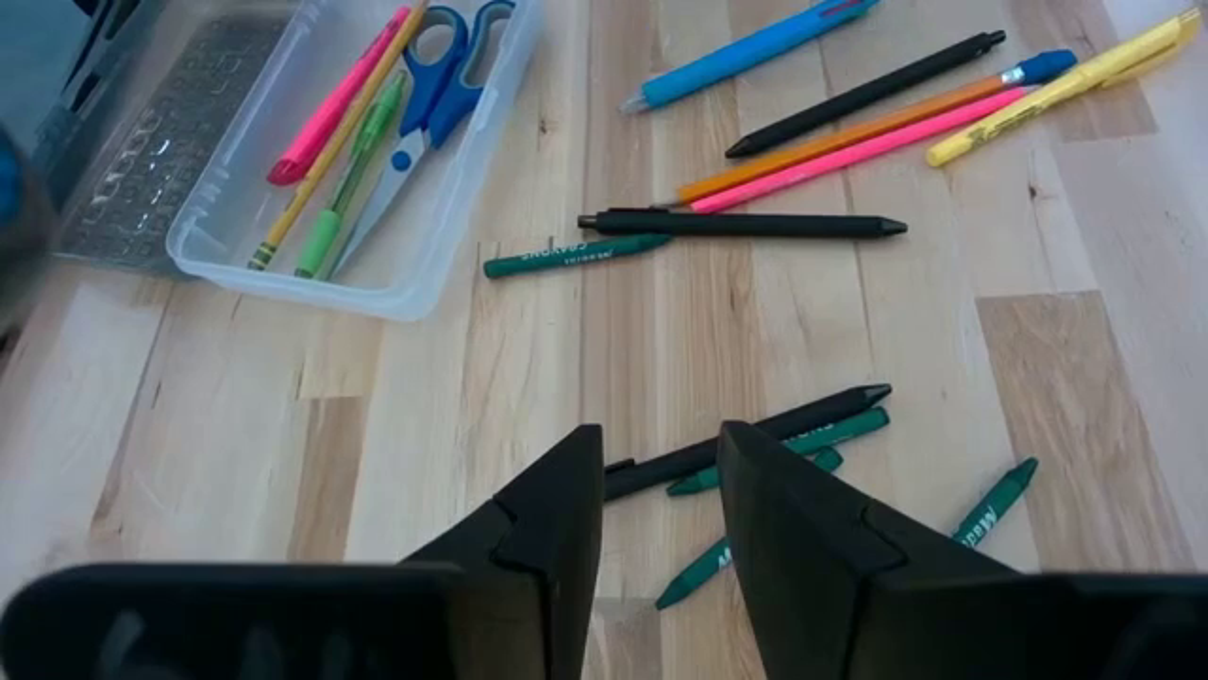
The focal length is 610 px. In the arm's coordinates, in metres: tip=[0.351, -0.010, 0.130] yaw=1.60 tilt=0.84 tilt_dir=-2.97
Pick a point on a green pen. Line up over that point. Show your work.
Green pen: at (871, 422)
Spot straight below the gripper: (695, 563)
Gap right in the picture ≈ 0.070 m
Gap up in the picture ≈ 0.048 m
Picture right, in the arm's axes = (cos(yaw), sin(yaw)) = (cos(1.60), sin(1.60)) = (-0.029, 1.000)
Picture up, in the arm's axes = (-sin(yaw), cos(yaw)) = (-1.000, -0.029)
Move = gap right × picture right + gap up × picture up = 0.070 × (-0.029, 1.000) + 0.048 × (-1.000, -0.029) = (-0.050, 0.069) m
Goal = tip + move = (0.351, -0.010) + (-0.050, 0.069) = (0.301, 0.059) m
Length of the move = √((-0.050)² + 0.069²) = 0.085 m
Lined up before moving (within 0.02 m)? 0.085 ≥ 0.02, so no
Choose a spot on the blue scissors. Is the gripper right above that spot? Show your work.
Blue scissors: at (446, 95)
Spot straight below the gripper: (695, 563)
Gap right in the picture ≈ -0.115 m
Gap up in the picture ≈ 0.239 m
Picture right, in the arm's axes = (cos(yaw), sin(yaw)) = (cos(1.60), sin(1.60)) = (-0.029, 1.000)
Picture up, in the arm's axes = (-sin(yaw), cos(yaw)) = (-1.000, -0.029)
Move = gap right × picture right + gap up × picture up = -0.115 × (-0.029, 1.000) + 0.239 × (-1.000, -0.029) = (-0.236, -0.122) m
Goal = tip + move = (0.351, -0.010) + (-0.236, -0.122) = (0.115, -0.132) m
Length of the move = √((-0.236)² + (-0.122)²) = 0.266 m
Lined up (within 0.02 m)? 0.266 ≥ 0.02, so no
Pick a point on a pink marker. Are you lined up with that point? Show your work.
Pink marker: at (984, 106)
Spot straight below the gripper: (695, 563)
Gap right in the picture ≈ 0.147 m
Gap up in the picture ≈ 0.192 m
Picture right, in the arm's axes = (cos(yaw), sin(yaw)) = (cos(1.60), sin(1.60)) = (-0.029, 1.000)
Picture up, in the arm's axes = (-sin(yaw), cos(yaw)) = (-1.000, -0.029)
Move = gap right × picture right + gap up × picture up = 0.147 × (-0.029, 1.000) + 0.192 × (-1.000, -0.029) = (-0.196, 0.141) m
Goal = tip + move = (0.351, -0.010) + (-0.196, 0.141) = (0.155, 0.131) m
Length of the move = √((-0.196)² + 0.141²) = 0.241 m
Lined up (within 0.02 m)? 0.241 ≥ 0.02, so no
